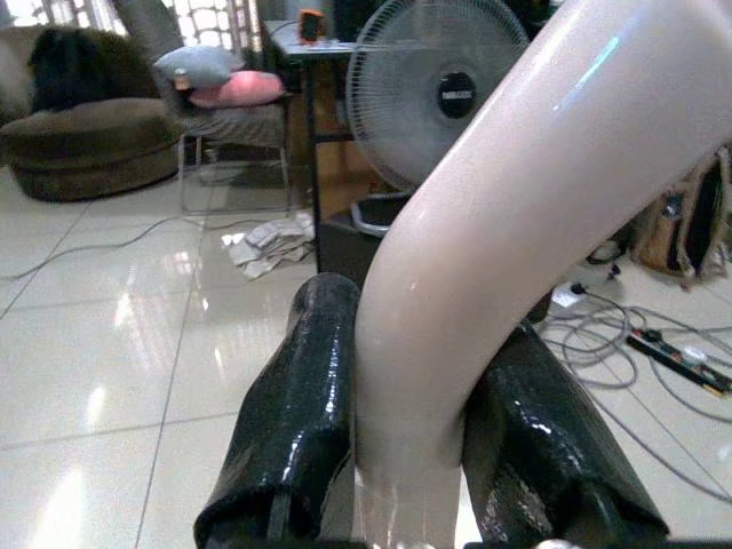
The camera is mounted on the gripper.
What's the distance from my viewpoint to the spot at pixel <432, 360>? About 0.066 m.
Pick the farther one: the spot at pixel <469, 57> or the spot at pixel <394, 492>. The spot at pixel <469, 57>.
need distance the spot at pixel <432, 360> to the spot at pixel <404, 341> About 0.005 m.
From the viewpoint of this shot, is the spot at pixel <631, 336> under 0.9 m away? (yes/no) No.
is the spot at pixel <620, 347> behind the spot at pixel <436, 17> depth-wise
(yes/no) Yes.
